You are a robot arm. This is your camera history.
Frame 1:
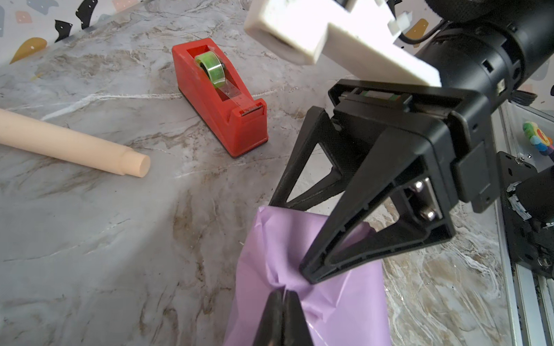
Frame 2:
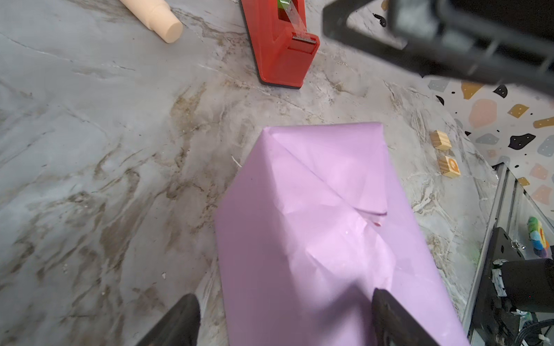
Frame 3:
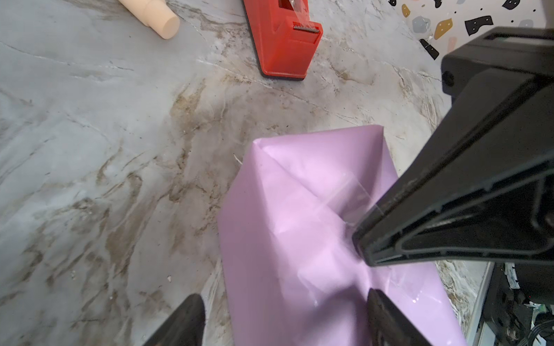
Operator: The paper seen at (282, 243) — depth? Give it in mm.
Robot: 88 millimetres.
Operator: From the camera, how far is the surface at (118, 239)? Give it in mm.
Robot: 178 millimetres.
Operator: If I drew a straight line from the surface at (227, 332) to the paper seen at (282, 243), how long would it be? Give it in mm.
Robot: 137 millimetres.
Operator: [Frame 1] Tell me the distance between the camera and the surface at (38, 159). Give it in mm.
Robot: 277 millimetres.
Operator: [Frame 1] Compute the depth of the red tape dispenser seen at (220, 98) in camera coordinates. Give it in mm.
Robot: 294 millimetres.
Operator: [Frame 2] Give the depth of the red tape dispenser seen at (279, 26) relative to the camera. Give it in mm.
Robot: 269 millimetres.
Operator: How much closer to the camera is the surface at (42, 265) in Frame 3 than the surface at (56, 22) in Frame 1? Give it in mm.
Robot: 242 millimetres.
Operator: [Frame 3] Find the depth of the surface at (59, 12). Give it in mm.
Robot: 221 millimetres.
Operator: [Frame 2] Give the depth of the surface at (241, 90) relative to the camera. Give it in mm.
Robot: 278 millimetres.
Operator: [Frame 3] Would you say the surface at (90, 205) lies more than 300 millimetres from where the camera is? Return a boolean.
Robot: False
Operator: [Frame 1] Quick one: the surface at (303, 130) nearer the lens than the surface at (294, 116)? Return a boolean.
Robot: True
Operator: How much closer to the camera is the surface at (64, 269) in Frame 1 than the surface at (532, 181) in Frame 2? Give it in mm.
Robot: 288 millimetres.
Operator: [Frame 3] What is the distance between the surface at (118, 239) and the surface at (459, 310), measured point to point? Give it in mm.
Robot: 375 millimetres.
